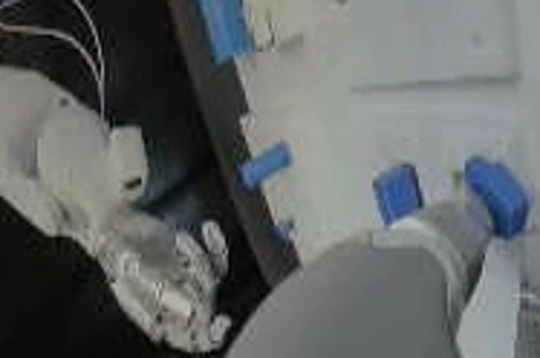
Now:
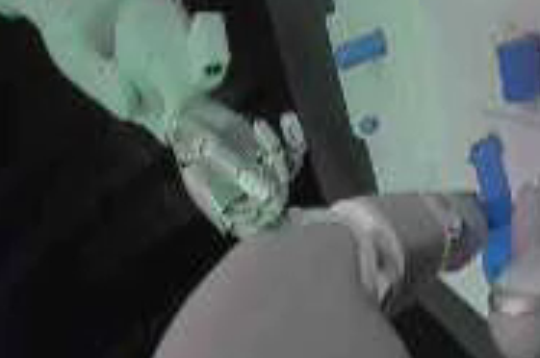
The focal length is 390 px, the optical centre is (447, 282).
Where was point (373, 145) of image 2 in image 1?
[297, 244]
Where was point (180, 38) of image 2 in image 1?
[100, 154]
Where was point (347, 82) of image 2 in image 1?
[265, 188]
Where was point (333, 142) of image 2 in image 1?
[263, 234]
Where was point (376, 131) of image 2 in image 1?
[294, 233]
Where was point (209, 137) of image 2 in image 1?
[134, 250]
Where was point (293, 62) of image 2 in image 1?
[220, 154]
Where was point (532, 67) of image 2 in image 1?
[410, 197]
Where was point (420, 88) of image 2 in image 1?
[323, 200]
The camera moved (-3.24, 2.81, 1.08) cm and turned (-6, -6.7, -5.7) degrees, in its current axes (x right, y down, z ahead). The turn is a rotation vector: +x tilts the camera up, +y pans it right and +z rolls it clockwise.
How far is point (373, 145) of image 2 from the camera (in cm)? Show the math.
Match in image 1: (297, 244)
Lens distortion: too large to triangulate
Estimated depth ≈ 38.7 cm
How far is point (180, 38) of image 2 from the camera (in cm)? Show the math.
Match in image 1: (100, 154)
Lens distortion: too large to triangulate
Estimated depth ≈ 27.0 cm
